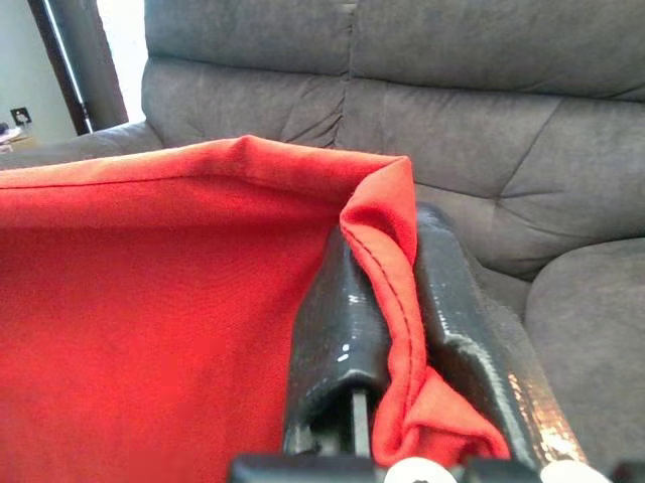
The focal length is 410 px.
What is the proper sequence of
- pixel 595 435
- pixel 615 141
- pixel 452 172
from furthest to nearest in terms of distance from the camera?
1. pixel 452 172
2. pixel 615 141
3. pixel 595 435

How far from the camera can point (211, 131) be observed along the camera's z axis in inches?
40.93

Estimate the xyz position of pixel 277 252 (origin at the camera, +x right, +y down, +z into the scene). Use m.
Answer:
(-0.011, 0.004, 0.100)

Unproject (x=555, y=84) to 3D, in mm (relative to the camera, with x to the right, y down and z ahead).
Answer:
(389, -250, 671)

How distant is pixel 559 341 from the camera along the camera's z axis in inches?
19.98

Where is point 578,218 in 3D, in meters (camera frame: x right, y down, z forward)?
(0.427, -0.026, 0.669)

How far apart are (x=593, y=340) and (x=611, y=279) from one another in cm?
14.0

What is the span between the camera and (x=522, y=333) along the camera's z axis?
63 millimetres

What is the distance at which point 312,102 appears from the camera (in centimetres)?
92.2

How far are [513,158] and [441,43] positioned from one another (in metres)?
0.24

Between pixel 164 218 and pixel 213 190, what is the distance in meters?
0.02

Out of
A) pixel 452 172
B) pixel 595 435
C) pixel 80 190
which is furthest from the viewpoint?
pixel 452 172

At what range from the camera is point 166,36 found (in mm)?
1067

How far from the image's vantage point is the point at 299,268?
0.10 m

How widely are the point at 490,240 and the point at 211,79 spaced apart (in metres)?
0.77

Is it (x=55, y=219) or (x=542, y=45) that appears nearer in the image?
(x=55, y=219)

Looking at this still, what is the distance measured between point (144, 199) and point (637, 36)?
2.485ft

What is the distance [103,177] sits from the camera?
94mm

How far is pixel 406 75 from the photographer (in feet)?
2.63

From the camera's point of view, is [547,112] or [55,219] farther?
[547,112]

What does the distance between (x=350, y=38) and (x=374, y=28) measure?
0.207ft

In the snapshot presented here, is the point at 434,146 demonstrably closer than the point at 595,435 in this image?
No

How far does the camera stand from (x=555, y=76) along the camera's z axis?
66.4 cm
